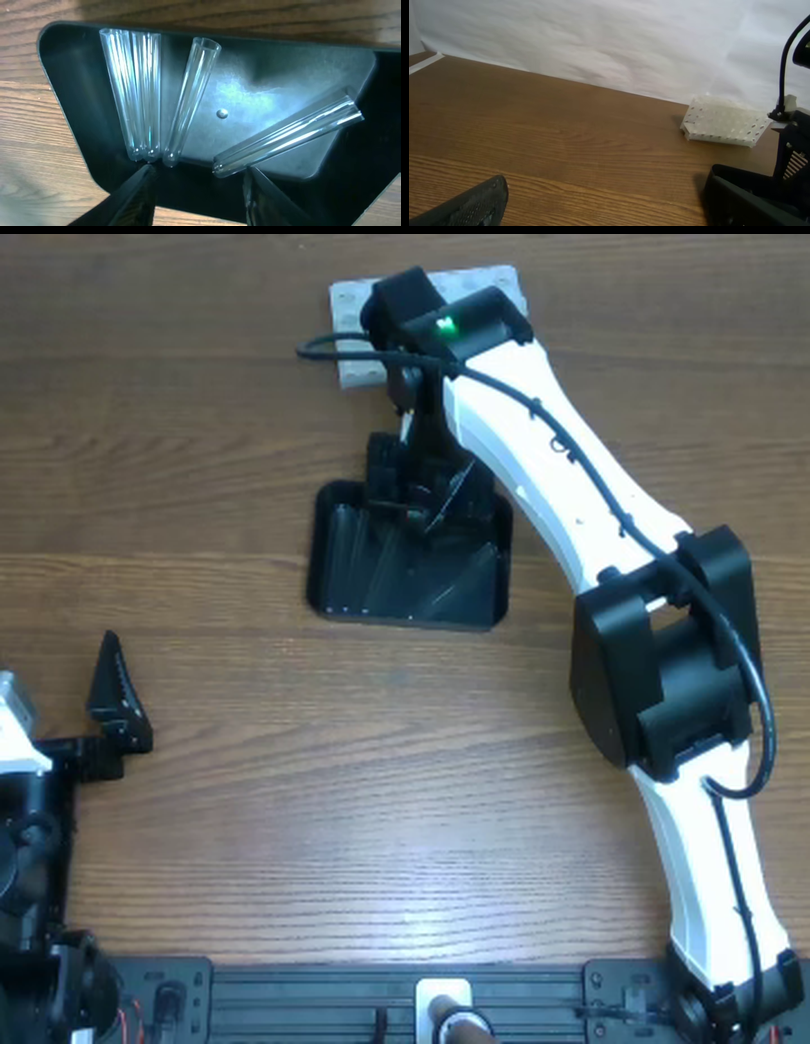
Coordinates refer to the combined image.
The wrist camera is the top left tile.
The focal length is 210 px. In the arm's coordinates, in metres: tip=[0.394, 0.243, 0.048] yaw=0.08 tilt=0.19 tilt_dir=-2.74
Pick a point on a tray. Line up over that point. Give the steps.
Tray: at (75, 94)
Spot straight below the gripper: (217, 112)
Offset right in the image ≈ -0.084 m
Offset up in the image ≈ 0.022 m
Image right, in the arm's axes = (cos(yaw), sin(yaw)) = (cos(0.08), sin(0.08)) = (0.997, 0.080)
Image up, in the arm's axes = (-sin(yaw), cos(yaw)) = (-0.080, 0.997)
Move = offset right × image right + offset up × image up = -0.084 × (0.997, 0.080) + 0.022 × (-0.080, 0.997) = (-0.086, 0.015) m
Target = tip + move = (0.394, 0.243) + (-0.086, 0.015) = (0.308, 0.258) m
Length of the move = √((-0.086)² + 0.015²) = 0.087 m
Lined up already (within 0.02 m)? 0.087 ≥ 0.02, so no
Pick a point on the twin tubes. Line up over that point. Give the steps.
Twin tubes: at (139, 94)
Spot straight below the gripper: (217, 112)
Offset right in the image ≈ -0.058 m
Offset up in the image ≈ 0.010 m
Image right, in the arm's axes = (cos(yaw), sin(yaw)) = (cos(0.08), sin(0.08)) = (0.997, 0.080)
Image up, in the arm's axes = (-sin(yaw), cos(yaw)) = (-0.080, 0.997)
Move = offset right × image right + offset up × image up = -0.058 × (0.997, 0.080) + 0.010 × (-0.080, 0.997) = (-0.059, 0.005) m
Target = tip + move = (0.394, 0.243) + (-0.059, 0.005) = (0.335, 0.248) m
Length of the move = √((-0.059)² + 0.005²) = 0.059 m
Lined up already (within 0.02 m)? 0.059 ≥ 0.02, so no
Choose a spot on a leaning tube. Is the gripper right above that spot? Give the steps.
Leaning tube: at (190, 94)
Spot straight below the gripper: (217, 112)
Offset right in the image ≈ -0.020 m
Offset up in the image ≈ 0.013 m
Image right, in the arm's axes = (cos(yaw), sin(yaw)) = (cos(0.08), sin(0.08)) = (0.997, 0.080)
Image up, in the arm's axes = (-sin(yaw), cos(yaw)) = (-0.080, 0.997)
Move = offset right × image right + offset up × image up = -0.020 × (0.997, 0.080) + 0.013 × (-0.080, 0.997) = (-0.021, 0.011) m
Target = tip + move = (0.394, 0.243) + (-0.021, 0.011) = (0.373, 0.254) m
Length of the move = √((-0.021)² + 0.011²) = 0.024 m
Lined up (within 0.02 m)? 0.024 ≥ 0.02, so no
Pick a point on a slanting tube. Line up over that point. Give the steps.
Slanting tube: at (288, 135)
Spot straight below the gripper: (217, 112)
Offset right in the image ≈ 0.053 m
Offset up in the image ≈ -0.012 m
Image right, in the arm's axes = (cos(yaw), sin(yaw)) = (cos(0.08), sin(0.08)) = (0.997, 0.080)
Image up, in the arm's axes = (-sin(yaw), cos(yaw)) = (-0.080, 0.997)
Move = offset right × image right + offset up × image up = 0.053 × (0.997, 0.080) + (-0.012) × (-0.080, 0.997) = (0.054, -0.008) m
Target = tip + move = (0.394, 0.243) + (0.054, -0.008) = (0.448, 0.235) m
Length of the move = √(0.054² + (-0.008)²) = 0.055 m
Lined up already (within 0.02 m)? 0.055 ≥ 0.02, so no
